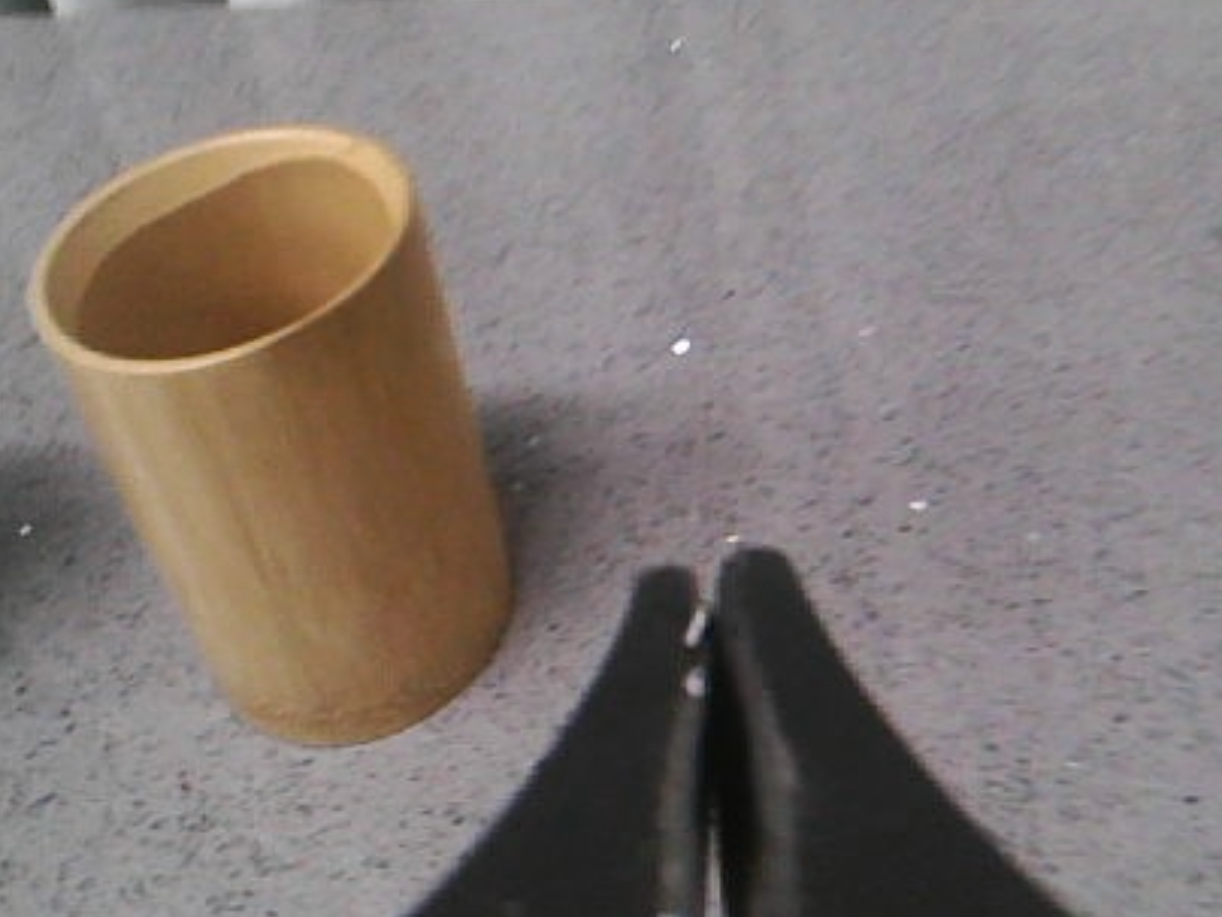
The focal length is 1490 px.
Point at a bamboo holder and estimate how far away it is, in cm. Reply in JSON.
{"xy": [234, 301], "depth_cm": 36.3}
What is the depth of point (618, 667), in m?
0.094
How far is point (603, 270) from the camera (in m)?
0.504
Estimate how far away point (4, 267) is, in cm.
53.5
